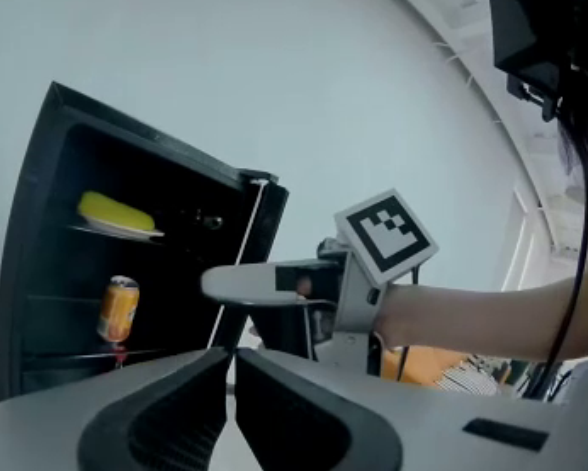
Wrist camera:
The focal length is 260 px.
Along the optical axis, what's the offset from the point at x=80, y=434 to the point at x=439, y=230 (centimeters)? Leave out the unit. 185.6
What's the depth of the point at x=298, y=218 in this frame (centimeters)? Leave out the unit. 123.2
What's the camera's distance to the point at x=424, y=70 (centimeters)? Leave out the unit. 160.1
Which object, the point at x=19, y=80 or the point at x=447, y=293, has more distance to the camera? point at x=19, y=80
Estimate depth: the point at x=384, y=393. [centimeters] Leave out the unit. 7.4
